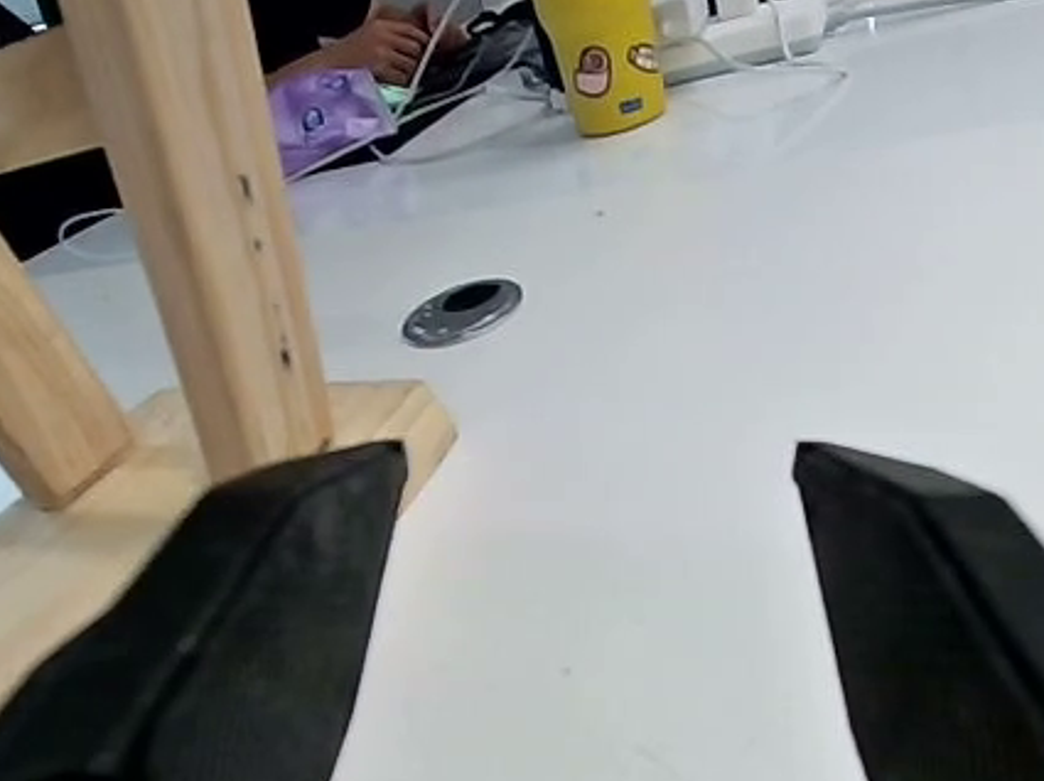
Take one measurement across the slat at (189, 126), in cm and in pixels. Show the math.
Physical size ~ 4.1 cm
Edges: (109, 148), (265, 106)
Size in the image = sqrt((265 - 109)**2 + (148 - 106)**2) = 162 px
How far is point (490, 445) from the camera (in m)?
0.254
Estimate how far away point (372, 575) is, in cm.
9.2
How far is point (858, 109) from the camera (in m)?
0.426
